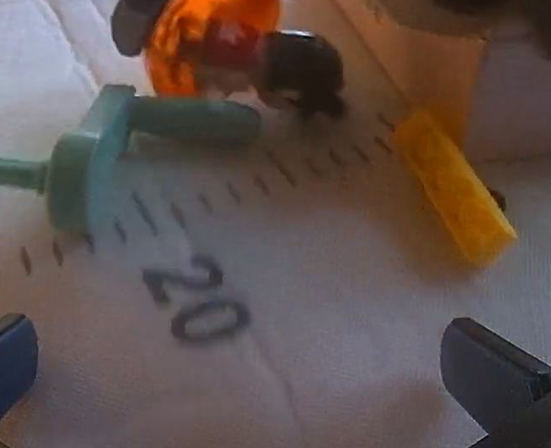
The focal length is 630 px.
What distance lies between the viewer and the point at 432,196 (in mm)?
207

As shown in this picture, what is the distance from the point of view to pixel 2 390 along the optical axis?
0.12m

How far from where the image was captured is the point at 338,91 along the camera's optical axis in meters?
0.24

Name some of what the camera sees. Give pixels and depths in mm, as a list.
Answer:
- yellow brick (454, 194): 197 mm
- orange ball-shaped toy (210, 24): 209 mm
- teal peg toy (108, 159): 191 mm
- mat (319, 287): 180 mm

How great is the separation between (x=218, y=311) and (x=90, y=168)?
0.178ft

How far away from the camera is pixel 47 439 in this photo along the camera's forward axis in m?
0.14

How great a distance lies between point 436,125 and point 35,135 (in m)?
0.14

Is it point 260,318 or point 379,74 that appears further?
point 379,74

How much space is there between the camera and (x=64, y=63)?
0.26 m

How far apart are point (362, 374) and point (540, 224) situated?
90 millimetres

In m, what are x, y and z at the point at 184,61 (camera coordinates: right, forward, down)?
(-0.031, 0.214, -0.057)

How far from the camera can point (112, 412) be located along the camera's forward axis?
0.15 m

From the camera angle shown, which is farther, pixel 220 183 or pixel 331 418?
pixel 220 183

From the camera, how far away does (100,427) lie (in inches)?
5.59

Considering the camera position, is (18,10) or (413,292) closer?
(413,292)

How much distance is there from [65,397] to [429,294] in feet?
0.34

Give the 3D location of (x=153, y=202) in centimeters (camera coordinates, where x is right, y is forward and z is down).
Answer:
(-3.9, 20.0, -0.7)

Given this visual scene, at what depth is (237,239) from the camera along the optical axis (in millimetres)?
192
